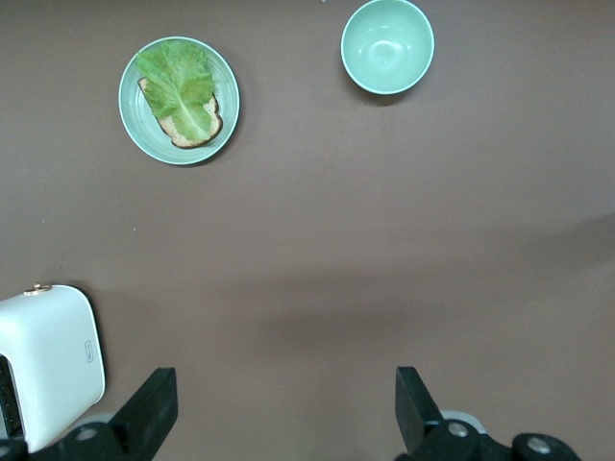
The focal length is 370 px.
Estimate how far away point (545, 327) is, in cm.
63.6
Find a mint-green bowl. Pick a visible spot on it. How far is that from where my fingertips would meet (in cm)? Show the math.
Where the fingertips would meet: pixel (287, 375), depth ≈ 16.4 cm
Mint-green bowl: pixel (387, 37), depth ≈ 57.1 cm
Ahead = object depth - fingertip depth = 57.1 - 16.4 = 40.7 cm
Right of the fingertips ≈ 12.9 cm
Down from the fingertips ≈ -36.6 cm
Total distance = √(ahead² + right² + down²) = √(40.7² + 12.9² + (-36.6)²) = 56.2 cm
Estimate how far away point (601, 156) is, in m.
0.592
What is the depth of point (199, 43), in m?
0.580
